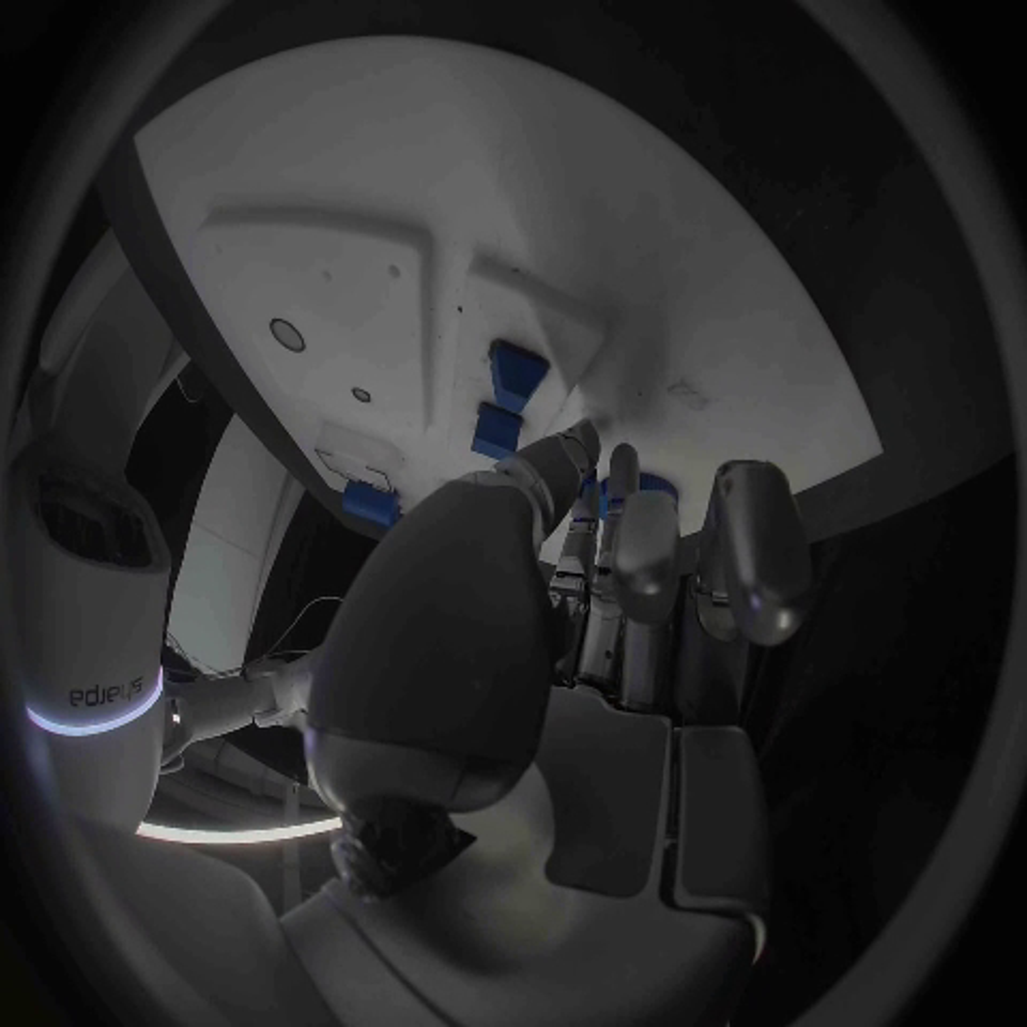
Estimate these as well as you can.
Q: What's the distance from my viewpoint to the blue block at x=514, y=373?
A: It's 10.6 centimeters away.
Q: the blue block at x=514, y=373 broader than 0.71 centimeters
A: yes
